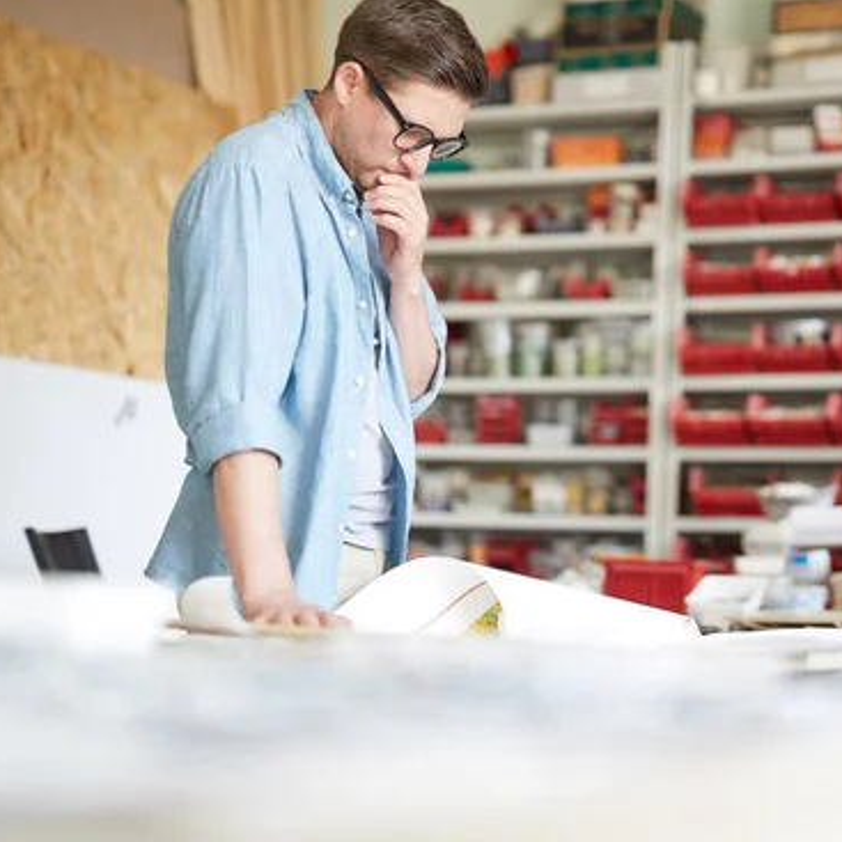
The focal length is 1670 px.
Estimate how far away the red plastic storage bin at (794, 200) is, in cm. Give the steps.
Opposite edges: (758, 201), (838, 206)
Real size ≈ 26.7 cm
Apparent size = √((838 − 758)² + (206 − 201)²) = 80 px
Depth = focal length × real size ÷ apparent size = 1670 × 26.7 ÷ 80 = 557.4 cm
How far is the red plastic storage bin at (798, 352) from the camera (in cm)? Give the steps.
Opposite edges: (756, 355), (829, 354)
Real size ≈ 23.8 cm
Apparent size = √((829 − 756)² + (355 − 354)²) = 73 px
Depth = focal length × real size ÷ apparent size = 1670 × 23.8 ÷ 73 = 544.5 cm
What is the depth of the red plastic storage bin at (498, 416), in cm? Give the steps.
Opposite edges: (473, 419), (523, 419)
Real size ≈ 17.3 cm
Apparent size = 523 − 473 = 50 px
Depth = focal length × real size ÷ apparent size = 1670 × 17.3 ÷ 50 = 577.8 cm
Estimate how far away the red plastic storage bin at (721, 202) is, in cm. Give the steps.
Opposite edges: (683, 203), (758, 203)
Real size ≈ 25.1 cm
Apparent size = 758 − 683 = 75 px
Depth = focal length × real size ÷ apparent size = 1670 × 25.1 ÷ 75 = 558.9 cm
